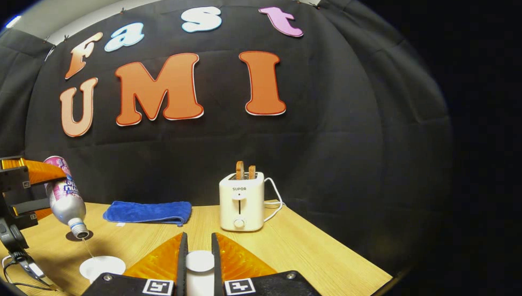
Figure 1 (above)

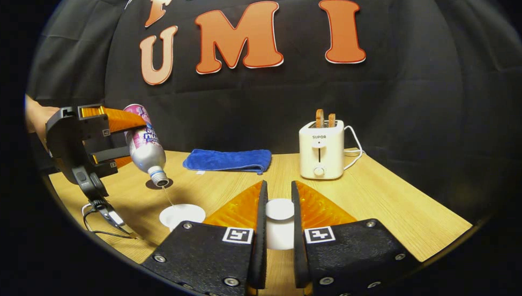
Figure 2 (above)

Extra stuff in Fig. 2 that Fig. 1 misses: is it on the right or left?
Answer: left
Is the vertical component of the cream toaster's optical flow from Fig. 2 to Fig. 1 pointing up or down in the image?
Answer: down
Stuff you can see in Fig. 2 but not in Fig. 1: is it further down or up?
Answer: down
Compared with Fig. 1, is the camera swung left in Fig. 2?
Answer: yes
